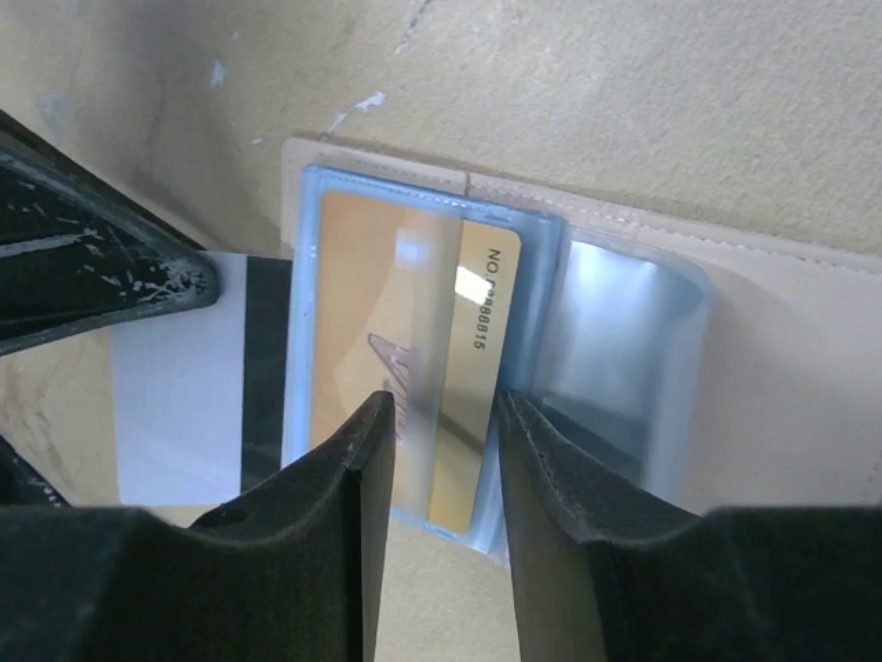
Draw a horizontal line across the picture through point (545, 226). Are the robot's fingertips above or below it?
below
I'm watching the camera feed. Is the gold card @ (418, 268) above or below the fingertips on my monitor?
above
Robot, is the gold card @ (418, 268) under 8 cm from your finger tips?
yes
